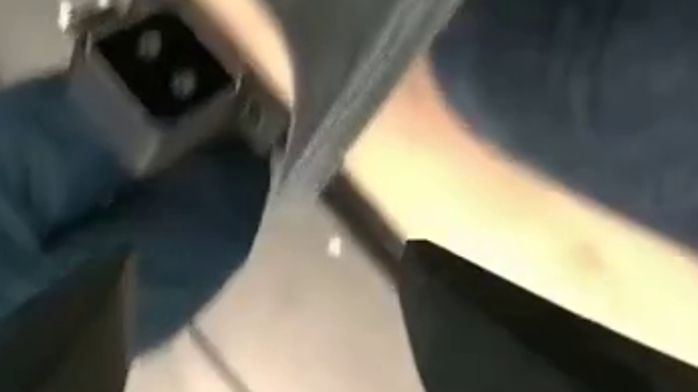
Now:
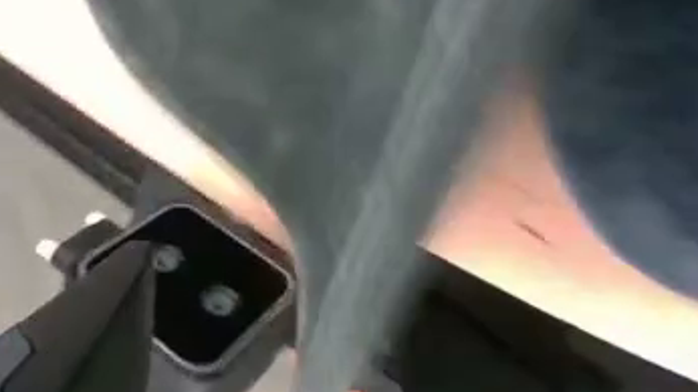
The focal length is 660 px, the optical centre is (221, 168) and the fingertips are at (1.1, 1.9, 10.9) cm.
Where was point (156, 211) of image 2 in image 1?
[152, 7]
